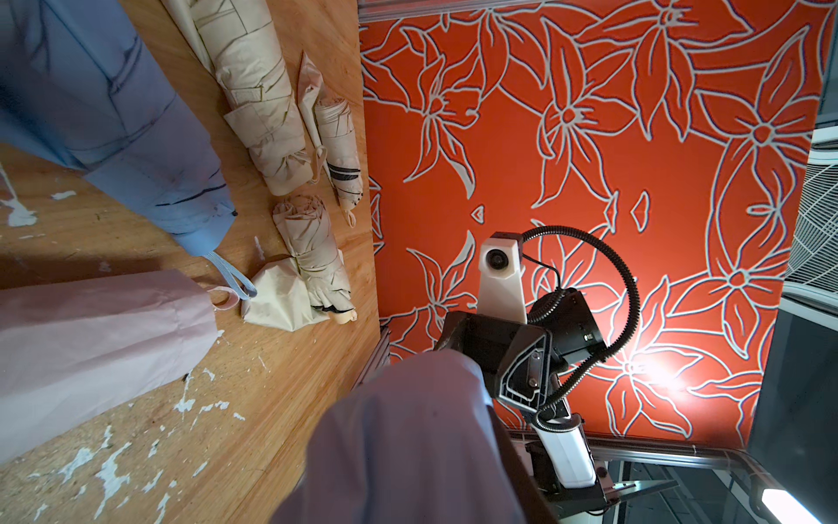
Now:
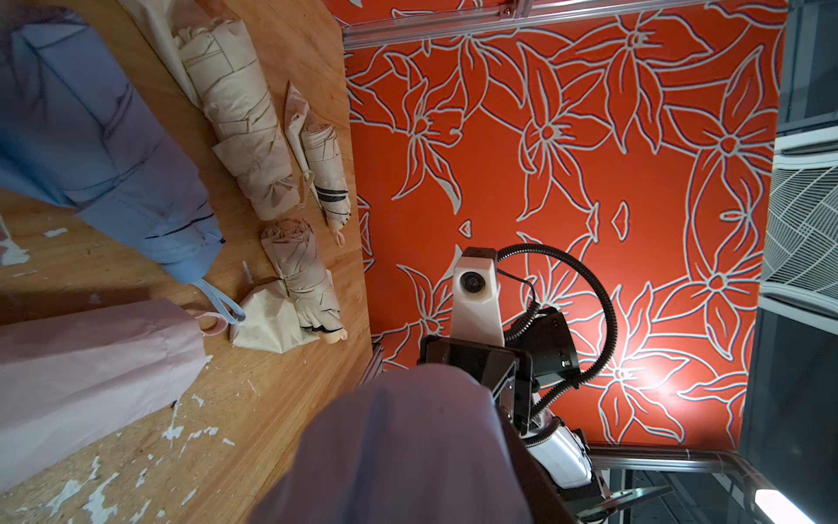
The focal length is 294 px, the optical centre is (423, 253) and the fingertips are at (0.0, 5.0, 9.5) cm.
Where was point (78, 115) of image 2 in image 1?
[84, 68]
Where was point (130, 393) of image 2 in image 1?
[141, 364]
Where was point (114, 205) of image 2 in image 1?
[123, 168]
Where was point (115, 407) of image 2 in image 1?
[126, 377]
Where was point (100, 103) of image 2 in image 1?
[107, 55]
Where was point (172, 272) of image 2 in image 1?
[183, 243]
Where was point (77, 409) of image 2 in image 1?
[88, 378]
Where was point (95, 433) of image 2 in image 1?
[106, 402]
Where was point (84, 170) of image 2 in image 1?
[91, 129]
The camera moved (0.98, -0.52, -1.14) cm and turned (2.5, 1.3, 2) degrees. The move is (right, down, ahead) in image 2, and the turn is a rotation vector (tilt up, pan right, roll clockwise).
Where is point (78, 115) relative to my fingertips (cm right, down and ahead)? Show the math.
Match in image 1: (84, 68)
Lens distortion: small
With the camera's turn undone = (84, 68) rotated by (-2.5, -1.3, -2) degrees = (71, 93)
Shift in y = 93 - 115 = -22 px
Pixels from centre = 93 - 253 = -160 px
Depth = (focal length * move down - pixels from centre * move ahead) / shift = (294 * (-0.52) - (-160) * (-1.14)) / (-22) = (-152.88 - 182.4) / (-22) = -335.28 / (-22) = 15.2 cm
Right of the camera ~ -17.9 cm
Down from the camera ~ -6.7 cm
From the fingertips = (right, down, depth) - fingertips = (-17.9, -6.7, 15.2) - (0.0, 5.0, 9.5) = (-17.9, -11.7, 5.7) cm
Is that point where the fingertips would close? no
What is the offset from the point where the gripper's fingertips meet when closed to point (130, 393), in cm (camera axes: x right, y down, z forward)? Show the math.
Match in image 1: (141, 364)
Lens distortion: small
With the camera's turn undone = (141, 364) rotated by (-2.5, -1.3, -2) degrees = (127, 392)
Shift in x = 127 - 130 = -3 px, too small to triangulate
Depth ~ 17.0 cm
Right of the camera ~ -17.0 cm
Down from the camera ~ 7.6 cm
From the fingertips = (right, down, depth) - fingertips = (-17.0, 7.6, 17.0) - (0.0, 5.0, 9.5) = (-17.0, 2.6, 7.5) cm
Is that point where the fingertips would close? no
